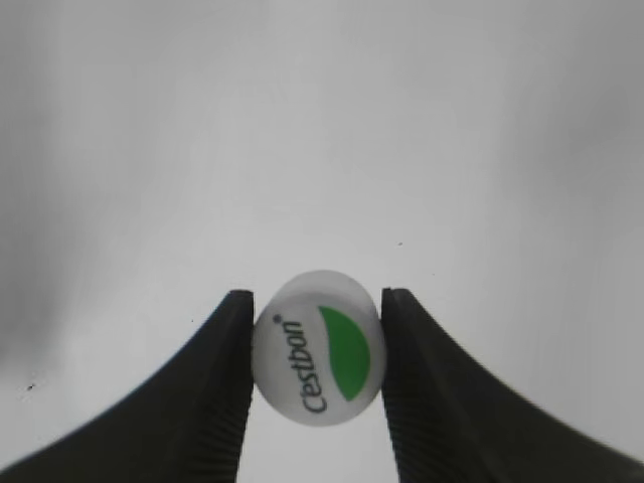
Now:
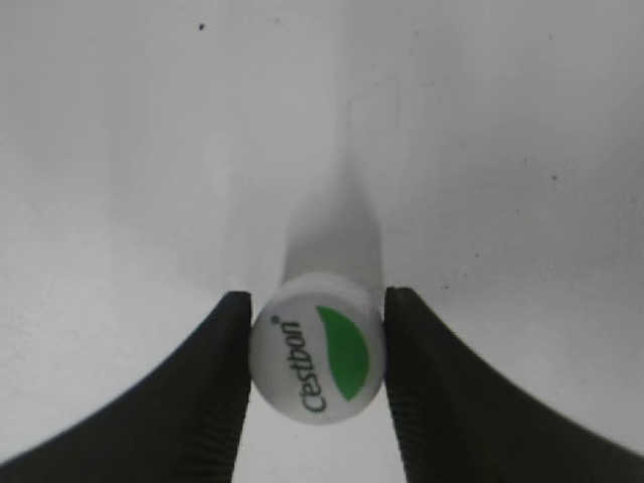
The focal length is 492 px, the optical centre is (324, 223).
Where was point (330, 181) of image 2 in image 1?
[401, 194]
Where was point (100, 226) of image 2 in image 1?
[261, 211]
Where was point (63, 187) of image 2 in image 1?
[243, 187]
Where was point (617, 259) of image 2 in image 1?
[567, 250]
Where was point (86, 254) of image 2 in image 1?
[250, 227]
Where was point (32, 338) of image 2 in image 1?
[209, 276]
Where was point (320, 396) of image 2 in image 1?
moved
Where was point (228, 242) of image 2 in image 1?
[337, 225]
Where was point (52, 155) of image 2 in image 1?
[239, 168]
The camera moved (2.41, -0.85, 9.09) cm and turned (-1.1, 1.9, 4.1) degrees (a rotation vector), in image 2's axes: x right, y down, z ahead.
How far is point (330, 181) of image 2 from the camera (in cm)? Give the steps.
Match in image 1: (401, 194)
Lens distortion: small
Without the rotation = (401, 194) rotated by (1.1, -1.9, -4.1) degrees = (382, 180)
Parallax in x = 382 − 330 = 52 px
Pixels from centre = 382 − 324 = 58 px
Depth = (focal length × move right − pixels from centre × move ahead) / parallax = (492 × 2.41 − 58 × 9.09) / 52 = (1185.72 − 527.22) / 52 = 658.5 / 52 = 12.7 cm
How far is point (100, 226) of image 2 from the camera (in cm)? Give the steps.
Match in image 1: (261, 211)
Lens distortion: small
Without the rotation = (261, 211) rotated by (1.1, -1.9, -4.1) degrees = (243, 207)
Parallax in x = 243 − 100 = 143 px
Pixels from centre = 243 − 324 = -81 px
Depth = (focal length × move right − pixels from centre × move ahead) / parallax = (492 × 2.41 − (-81) × 9.09) / 143 = (1185.72 − (-736.29)) / 143 = 1922.01 / 143 = 13.4 cm
